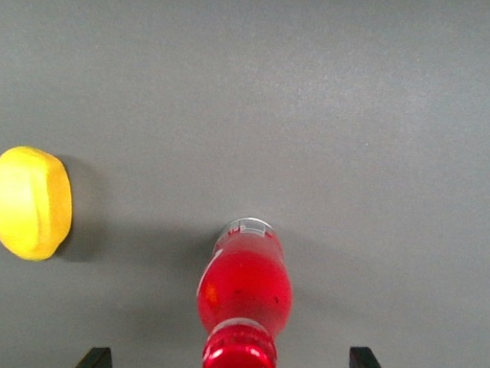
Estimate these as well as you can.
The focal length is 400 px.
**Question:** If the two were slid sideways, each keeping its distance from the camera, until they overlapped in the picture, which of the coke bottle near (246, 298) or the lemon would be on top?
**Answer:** the coke bottle

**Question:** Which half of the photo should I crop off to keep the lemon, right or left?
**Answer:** right

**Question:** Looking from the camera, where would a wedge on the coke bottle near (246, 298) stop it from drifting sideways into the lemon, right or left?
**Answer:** left

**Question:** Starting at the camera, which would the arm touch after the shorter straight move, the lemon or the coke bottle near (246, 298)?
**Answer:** the coke bottle

